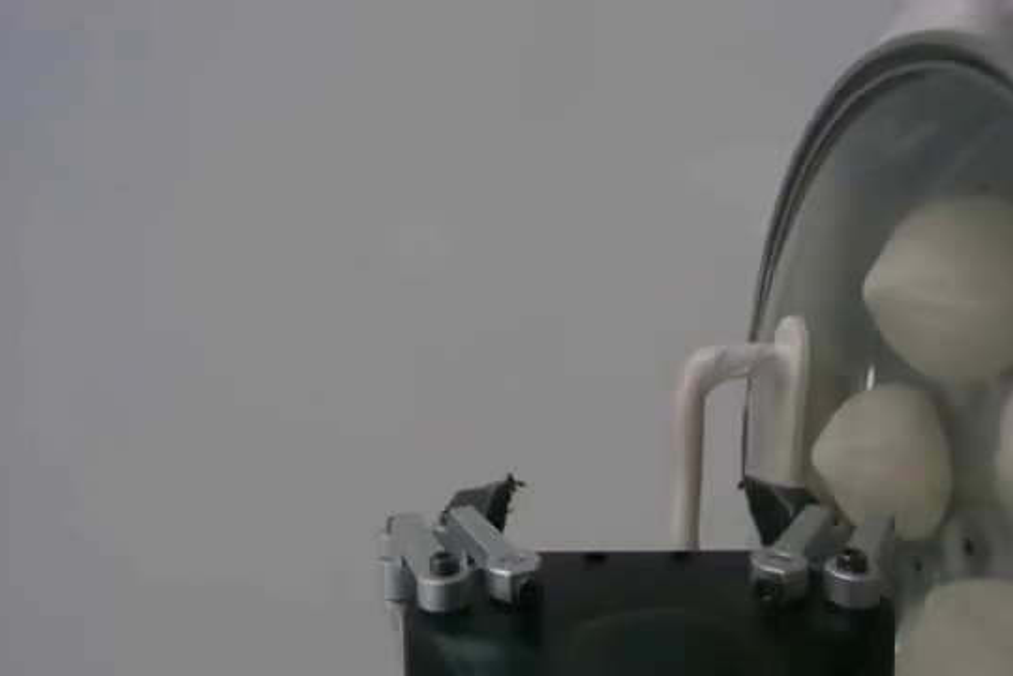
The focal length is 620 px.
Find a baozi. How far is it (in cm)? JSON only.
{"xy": [955, 288], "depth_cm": 24.9}
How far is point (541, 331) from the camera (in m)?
0.56
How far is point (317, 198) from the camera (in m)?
0.56
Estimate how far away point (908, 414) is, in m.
0.30
